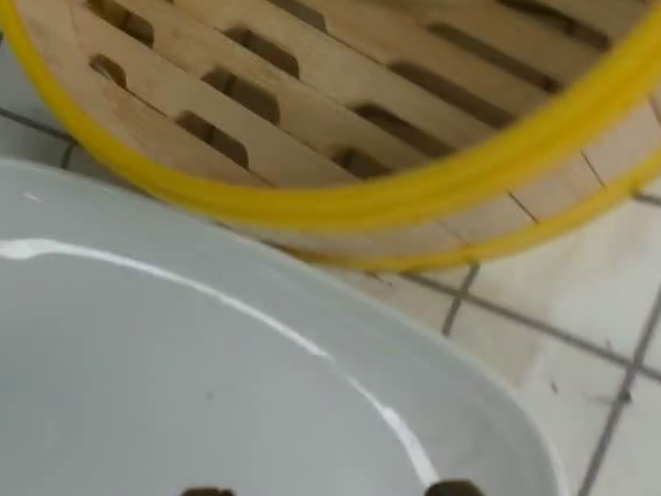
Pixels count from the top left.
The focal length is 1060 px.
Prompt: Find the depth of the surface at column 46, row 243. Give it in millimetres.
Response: Approximately 347 millimetres.

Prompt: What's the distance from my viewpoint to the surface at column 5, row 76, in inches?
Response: Approximately 15.4 inches.

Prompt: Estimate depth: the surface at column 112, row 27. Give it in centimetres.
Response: It's about 32.4 centimetres away.

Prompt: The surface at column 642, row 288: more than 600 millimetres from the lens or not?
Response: No

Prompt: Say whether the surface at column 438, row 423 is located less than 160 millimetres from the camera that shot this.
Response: No

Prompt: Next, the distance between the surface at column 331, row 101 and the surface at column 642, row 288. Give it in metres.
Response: About 0.097 metres.

